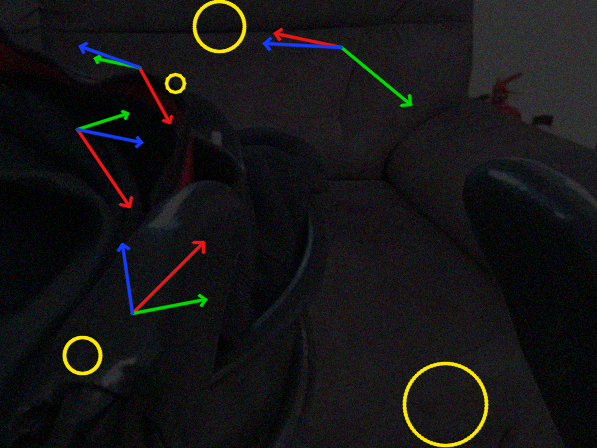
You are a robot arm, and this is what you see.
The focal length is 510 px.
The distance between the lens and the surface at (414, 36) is 104.1 cm.
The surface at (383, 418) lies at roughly 66.5 cm from the camera.
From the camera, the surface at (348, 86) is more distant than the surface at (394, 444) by 30.2 cm.
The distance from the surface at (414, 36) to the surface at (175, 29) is 47.8 cm.
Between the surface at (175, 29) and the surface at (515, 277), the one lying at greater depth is the surface at (175, 29).
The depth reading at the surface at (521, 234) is 8.6 cm.
